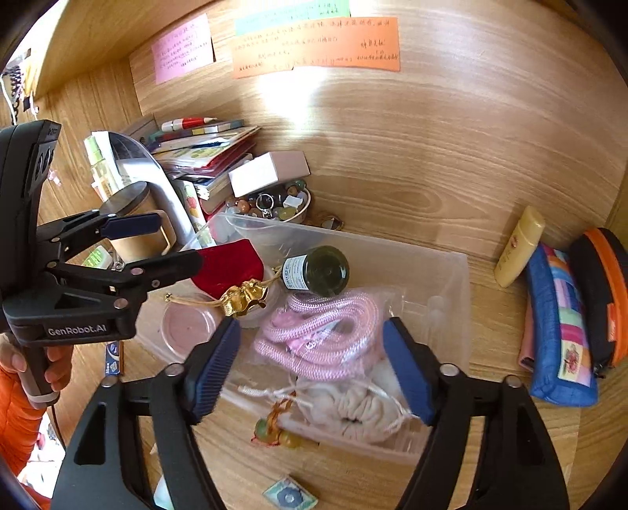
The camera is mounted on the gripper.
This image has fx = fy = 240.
Point (282, 64) lies at roughly 21.6cm from the camera.
The depth of point (314, 416) is 13.4cm.
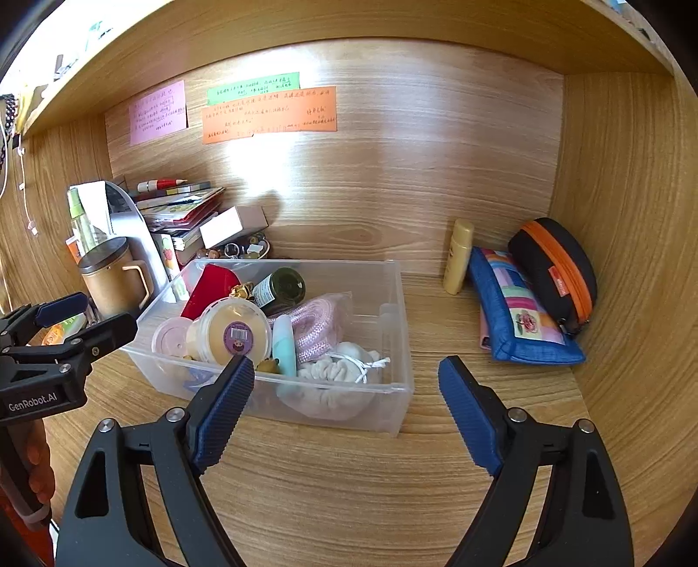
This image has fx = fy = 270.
Point (444, 159) lies at roughly 31.1cm from the camera.
The depth of point (242, 101) is 29.2cm.
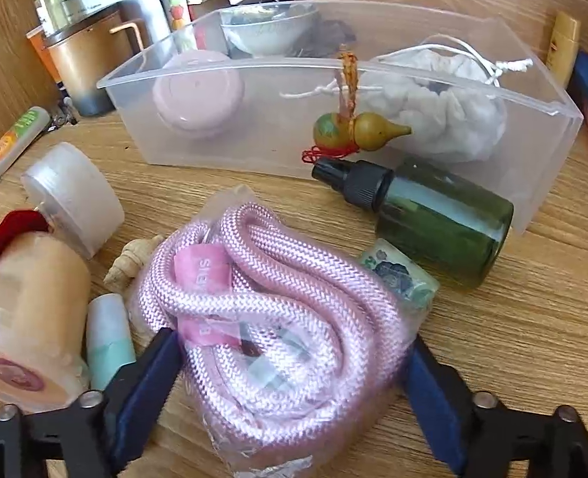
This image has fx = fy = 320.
Point (282, 345) lies at roughly 9.5cm from the camera.
The depth of point (359, 321) is 9.7cm.
